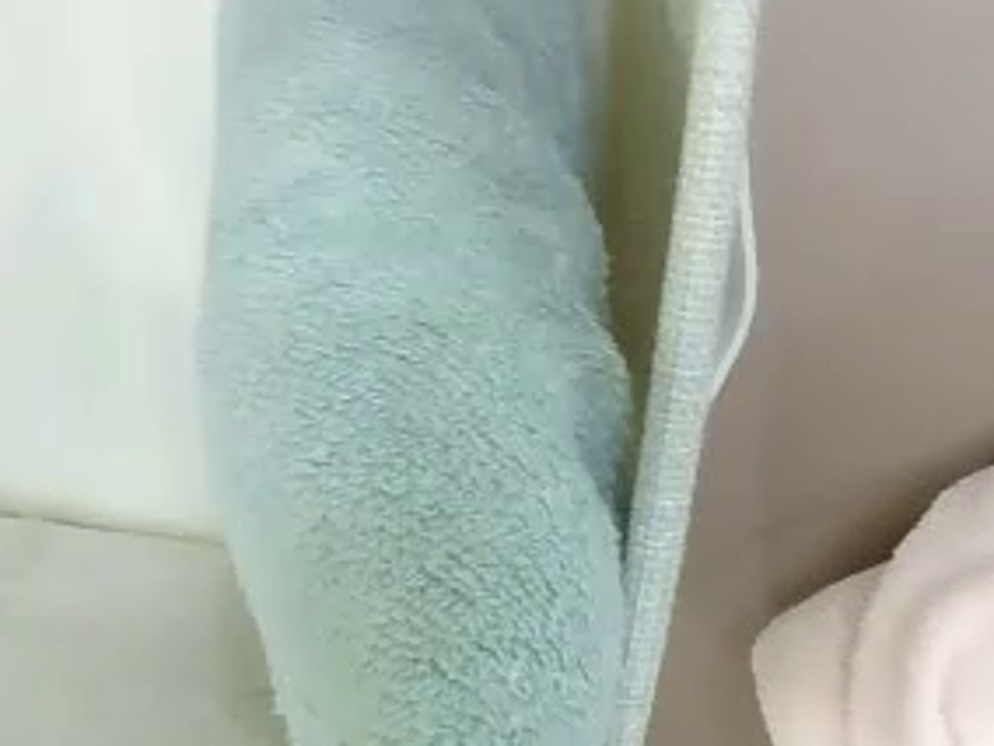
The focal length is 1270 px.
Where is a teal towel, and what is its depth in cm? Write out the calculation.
Position in the image: (411, 362)
Edges: (208, 450), (628, 401)
Apparent size = √((628 - 208)² + (450 - 401)²) = 423 px
True size ≈ 5.7 cm
Distance = focal length × true size / apparent size = 1270 × 5.7 / 423 = 17.1 cm
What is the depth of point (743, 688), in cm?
32.3
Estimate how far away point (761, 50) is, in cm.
27.0
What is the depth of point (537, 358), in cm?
15.8
